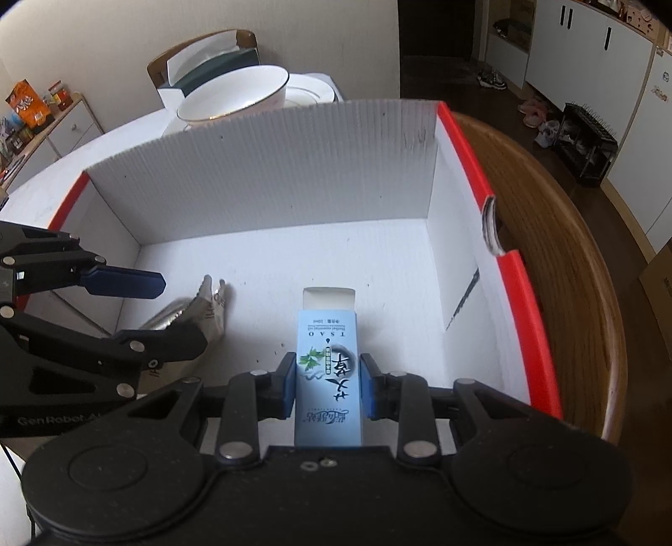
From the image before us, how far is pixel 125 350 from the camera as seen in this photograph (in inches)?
4.26

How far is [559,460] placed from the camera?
0.044m

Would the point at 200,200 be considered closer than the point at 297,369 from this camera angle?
No

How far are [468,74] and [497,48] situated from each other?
399mm

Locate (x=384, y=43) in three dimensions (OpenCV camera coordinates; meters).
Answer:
(0.207, -0.912, 0.896)

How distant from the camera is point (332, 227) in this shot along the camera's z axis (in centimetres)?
25.5

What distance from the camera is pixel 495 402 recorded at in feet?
0.243

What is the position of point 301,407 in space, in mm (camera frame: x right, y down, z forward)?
(-11, 50, 124)

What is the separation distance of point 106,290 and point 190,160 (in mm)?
110

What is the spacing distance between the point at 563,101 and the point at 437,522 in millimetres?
2267

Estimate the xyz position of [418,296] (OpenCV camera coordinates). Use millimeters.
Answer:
(63, 7, 216)

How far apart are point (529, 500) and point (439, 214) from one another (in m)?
0.192

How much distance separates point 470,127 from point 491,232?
235 mm

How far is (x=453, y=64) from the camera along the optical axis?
6.812 feet

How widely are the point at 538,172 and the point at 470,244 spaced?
168mm

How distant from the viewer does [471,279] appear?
145 mm

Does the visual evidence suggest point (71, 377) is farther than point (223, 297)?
No

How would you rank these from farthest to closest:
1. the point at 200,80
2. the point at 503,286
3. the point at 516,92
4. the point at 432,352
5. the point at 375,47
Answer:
the point at 516,92 > the point at 375,47 > the point at 200,80 > the point at 432,352 > the point at 503,286

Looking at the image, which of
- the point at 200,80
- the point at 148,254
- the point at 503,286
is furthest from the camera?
the point at 200,80

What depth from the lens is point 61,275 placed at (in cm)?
12.4

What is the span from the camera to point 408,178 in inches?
8.39

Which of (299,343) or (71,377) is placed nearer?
(71,377)

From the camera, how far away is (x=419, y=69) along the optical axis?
203.4 centimetres
